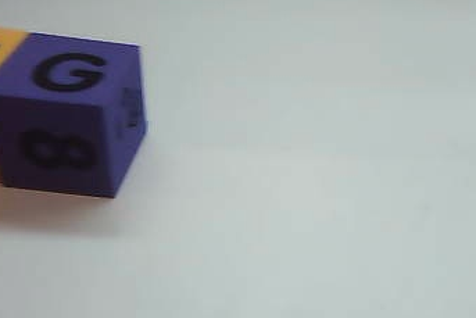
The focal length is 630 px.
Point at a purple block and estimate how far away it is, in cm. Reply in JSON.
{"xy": [61, 103], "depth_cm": 25.8}
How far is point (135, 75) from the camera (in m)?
0.298
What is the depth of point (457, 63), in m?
0.421
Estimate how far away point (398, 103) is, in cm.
37.6
